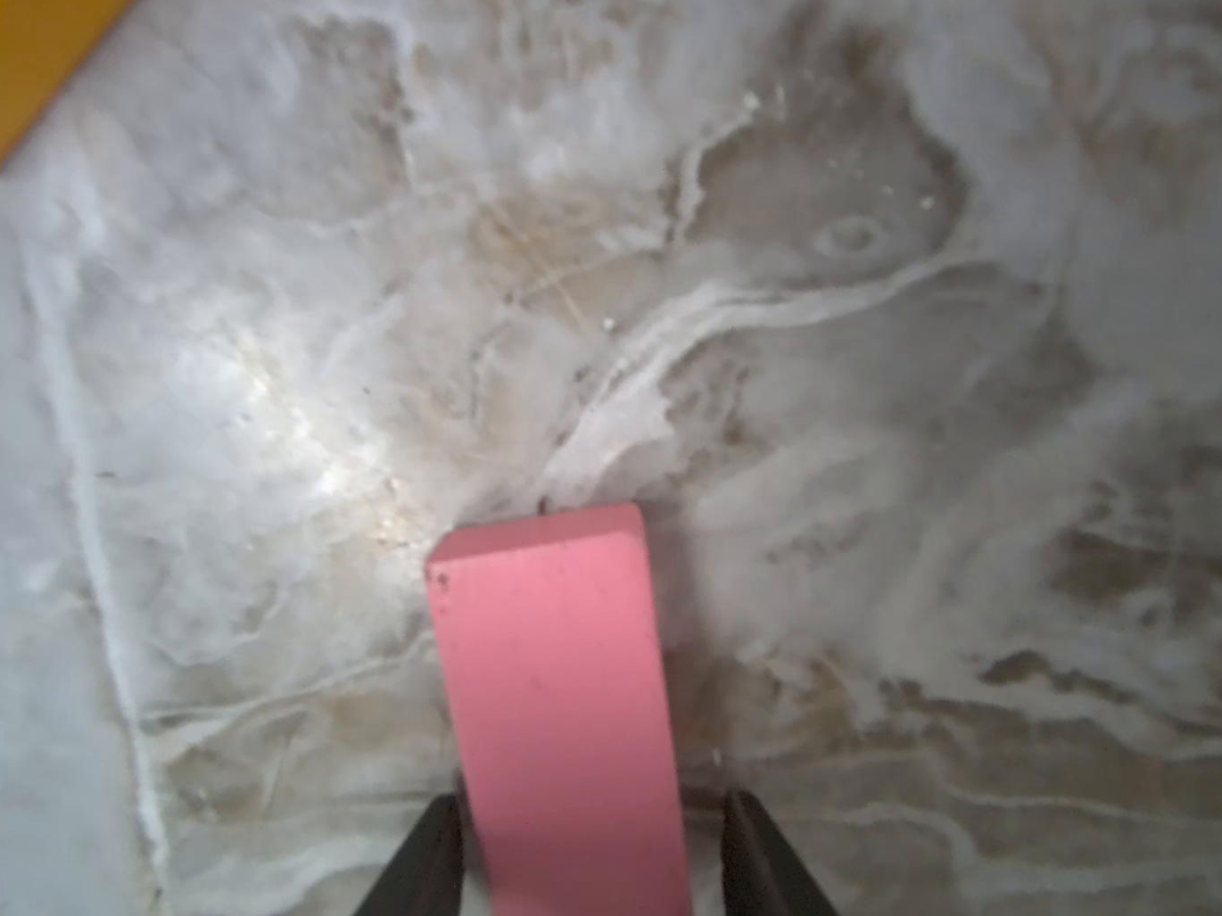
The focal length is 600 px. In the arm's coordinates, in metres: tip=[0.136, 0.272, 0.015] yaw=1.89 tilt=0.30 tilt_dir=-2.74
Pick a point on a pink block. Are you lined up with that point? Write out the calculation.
Pink block: at (566, 741)
Spot straight below the gripper: (599, 828)
Error right in the image ≈ -0.004 m
Error up in the image ≈ 0.021 m
Image right, in the arm's axes = (cos(yaw), sin(yaw)) = (cos(1.89), sin(1.89)) = (-0.314, 0.949)
Image up, in the arm's axes = (-sin(yaw), cos(yaw)) = (-0.949, -0.314)
Move = error right × image right + error up × image up = -0.004 × (-0.314, 0.949) + 0.021 × (-0.949, -0.314) = (-0.019, -0.010) m
New position = tip + move = (0.136, 0.272) + (-0.019, -0.010) = (0.117, 0.262) m
Distance to move = √((-0.019)² + (-0.010)²) = 0.021 m
Lined up (within 0.02 m)? 0.021 ≥ 0.02, so no
